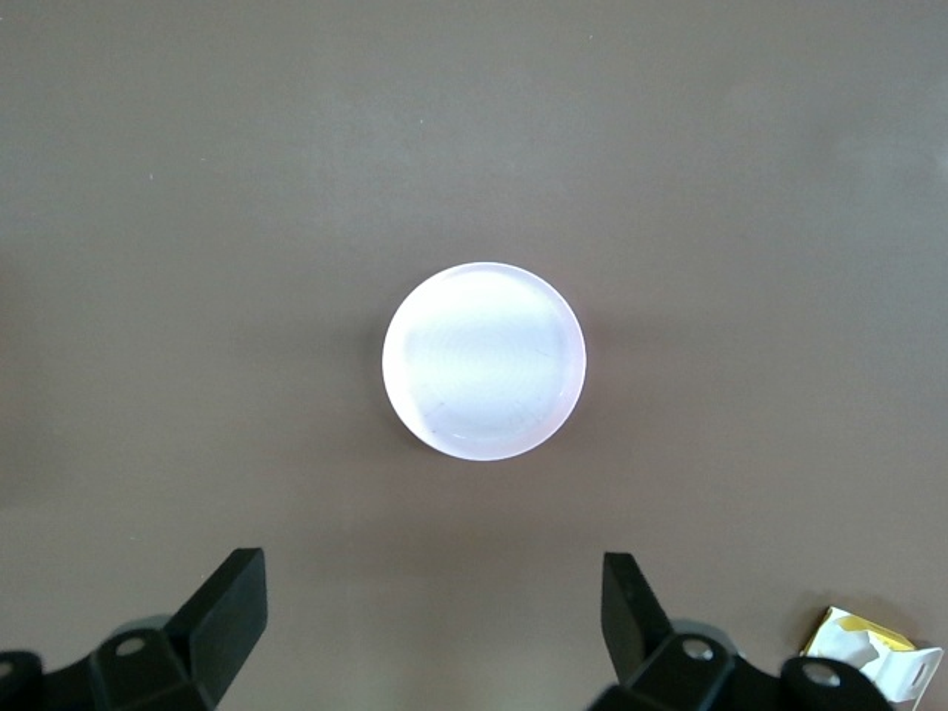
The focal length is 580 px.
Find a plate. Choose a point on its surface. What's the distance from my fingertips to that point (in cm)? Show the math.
Where the fingertips would meet: pixel (440, 566), depth ~ 16.4 cm
Plate: pixel (485, 347), depth ~ 53.5 cm
Ahead = object depth - fingertip depth = 53.5 - 16.4 = 37.1 cm
Right of the fingertips ~ 1.8 cm
Down from the fingertips ~ -7.0 cm
Total distance = sqrt(ahead**2 + right**2 + down**2) = sqrt(37.1**2 + 1.8**2 + (-7.0)**2) = 37.8 cm
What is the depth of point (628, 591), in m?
0.125
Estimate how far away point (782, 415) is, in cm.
56.0
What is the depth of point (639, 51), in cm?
48.7
